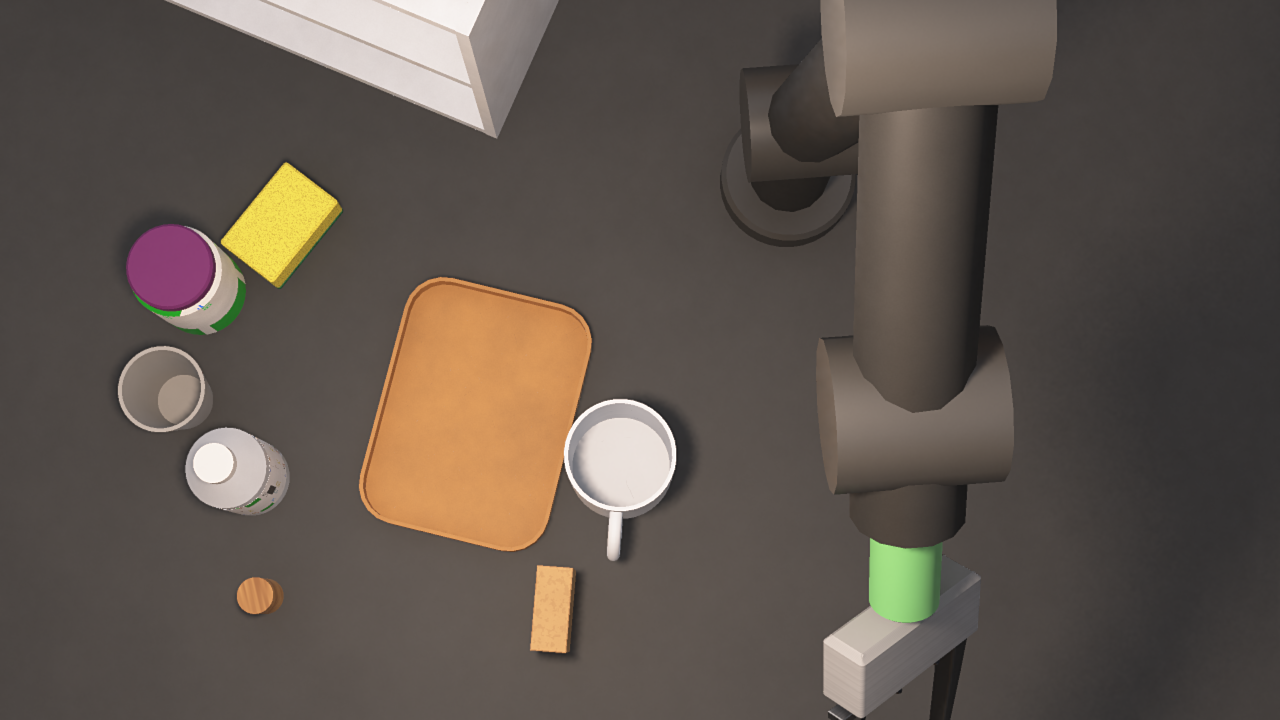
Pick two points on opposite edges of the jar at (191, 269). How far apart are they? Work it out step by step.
Real size ≈ 7.0 cm
Opposite edges: (161, 316), (211, 241)
Size in pixels = √((211 − 161)² + (316 − 241)²) = 90 px
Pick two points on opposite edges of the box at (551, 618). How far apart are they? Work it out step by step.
Real size ≈ 6.5 cm
Opposite edges: (549, 651), (556, 567)
Size in pixels = √((556 − 549)² + (651 − 567)²) = 84 px
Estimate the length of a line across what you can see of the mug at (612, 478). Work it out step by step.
Real size ≈ 9.3 cm
Opposite edges: (578, 496), (675, 447)
Size in pixels = √((675 − 578)² + (496 − 447)²) = 109 px
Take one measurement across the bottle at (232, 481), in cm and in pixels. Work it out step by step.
Real size ≈ 6.1 cm
Opposite edges: (219, 508), (255, 437)
Size in pixels = √((255 − 219)² + (508 − 437)²) = 80 px
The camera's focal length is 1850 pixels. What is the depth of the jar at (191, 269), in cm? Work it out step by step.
Distance = focal length × real size / size in pixels = 1850 × 7.0 / 90 = 143.9 cm
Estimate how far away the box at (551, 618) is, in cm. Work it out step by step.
Distance = focal length × real size / size in pixels = 1850 × 6.5 / 84 = 143.2 cm
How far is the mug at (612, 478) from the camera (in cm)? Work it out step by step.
Distance = focal length × real size / size in pixels = 1850 × 9.3 / 109 = 157.8 cm
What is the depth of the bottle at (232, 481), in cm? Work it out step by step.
Distance = focal length × real size / size in pixels = 1850 × 6.1 / 80 = 141.1 cm
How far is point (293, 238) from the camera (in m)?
1.521
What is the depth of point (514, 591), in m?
1.516
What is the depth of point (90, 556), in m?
1.519
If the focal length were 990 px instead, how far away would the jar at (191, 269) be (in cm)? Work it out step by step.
Distance = focal length × real size / size in pixels = 990 × 7.0 / 90 = 77.0 cm
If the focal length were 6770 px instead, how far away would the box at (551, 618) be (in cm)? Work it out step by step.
Distance = focal length × real size / size in pixels = 6770 × 6.5 / 84 = 523.9 cm
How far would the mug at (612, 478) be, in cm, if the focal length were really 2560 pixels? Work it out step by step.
Distance = focal length × real size / size in pixels = 2560 × 9.3 / 109 = 218.4 cm
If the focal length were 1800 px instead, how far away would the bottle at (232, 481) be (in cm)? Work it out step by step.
Distance = focal length × real size / size in pixels = 1800 × 6.1 / 80 = 137.2 cm
